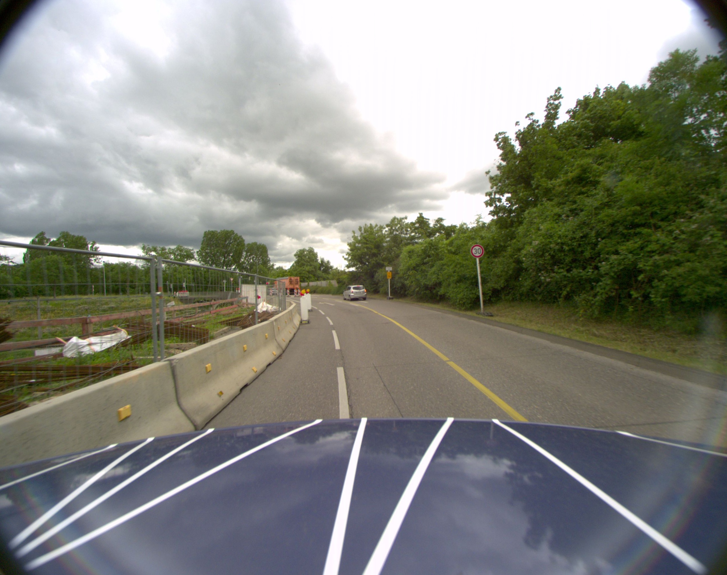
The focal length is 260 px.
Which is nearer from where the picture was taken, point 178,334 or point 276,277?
point 178,334

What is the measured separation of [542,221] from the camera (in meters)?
8.66

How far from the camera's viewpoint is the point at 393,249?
30.4m

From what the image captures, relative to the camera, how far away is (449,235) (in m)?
27.0

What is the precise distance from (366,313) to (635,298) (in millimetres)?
11416

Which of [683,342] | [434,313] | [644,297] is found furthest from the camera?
[434,313]

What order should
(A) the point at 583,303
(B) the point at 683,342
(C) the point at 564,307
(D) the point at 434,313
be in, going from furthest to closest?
(D) the point at 434,313 > (C) the point at 564,307 > (A) the point at 583,303 > (B) the point at 683,342

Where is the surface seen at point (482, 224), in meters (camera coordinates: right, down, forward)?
(8.41, -4.72, 18.31)

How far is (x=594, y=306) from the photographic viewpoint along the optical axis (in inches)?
274

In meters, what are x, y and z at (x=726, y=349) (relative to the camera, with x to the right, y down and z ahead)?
(6.56, 1.07, 4.63)

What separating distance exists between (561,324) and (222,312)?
16798 millimetres

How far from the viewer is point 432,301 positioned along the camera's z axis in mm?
18615

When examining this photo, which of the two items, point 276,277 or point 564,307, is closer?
point 564,307

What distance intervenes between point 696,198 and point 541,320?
15.3 ft

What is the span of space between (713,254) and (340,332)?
914 centimetres

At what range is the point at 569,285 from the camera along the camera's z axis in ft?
24.8

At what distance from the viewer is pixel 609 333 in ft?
22.0

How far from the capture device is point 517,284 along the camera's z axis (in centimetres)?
1128

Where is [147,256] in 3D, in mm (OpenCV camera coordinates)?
(-66237, -10374, 77792)

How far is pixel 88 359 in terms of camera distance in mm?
5946

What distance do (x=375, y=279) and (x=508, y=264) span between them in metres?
19.4

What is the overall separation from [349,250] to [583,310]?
100 feet

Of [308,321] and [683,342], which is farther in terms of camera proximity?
[308,321]
